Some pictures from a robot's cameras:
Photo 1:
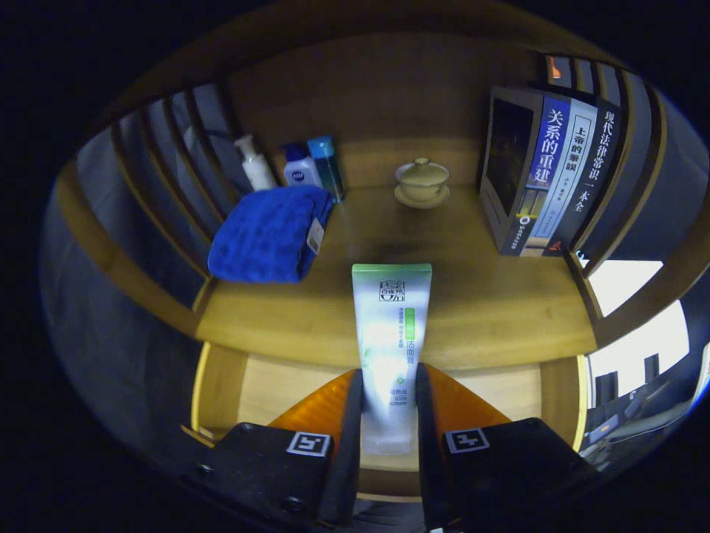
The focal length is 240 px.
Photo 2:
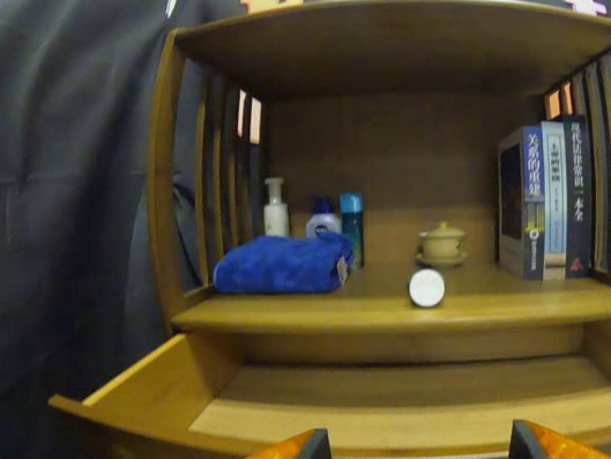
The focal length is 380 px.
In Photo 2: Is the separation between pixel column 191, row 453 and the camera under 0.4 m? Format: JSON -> {"value": true}
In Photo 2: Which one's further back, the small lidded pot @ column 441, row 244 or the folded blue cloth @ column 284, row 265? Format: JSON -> {"value": "small lidded pot"}
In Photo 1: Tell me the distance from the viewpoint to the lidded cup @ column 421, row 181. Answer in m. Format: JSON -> {"value_m": 0.338}
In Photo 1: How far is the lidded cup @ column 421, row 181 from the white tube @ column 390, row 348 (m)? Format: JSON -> {"value_m": 0.305}
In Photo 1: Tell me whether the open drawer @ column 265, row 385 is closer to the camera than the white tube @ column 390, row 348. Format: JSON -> {"value": false}
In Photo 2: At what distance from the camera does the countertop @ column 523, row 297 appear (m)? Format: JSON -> {"value_m": 0.370}
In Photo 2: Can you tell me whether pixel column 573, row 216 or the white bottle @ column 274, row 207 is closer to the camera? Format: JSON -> {"value": "pixel column 573, row 216"}
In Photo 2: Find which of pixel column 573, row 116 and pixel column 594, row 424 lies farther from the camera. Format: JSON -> {"value": "pixel column 573, row 116"}
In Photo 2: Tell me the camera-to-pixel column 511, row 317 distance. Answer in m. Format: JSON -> {"value_m": 0.316}
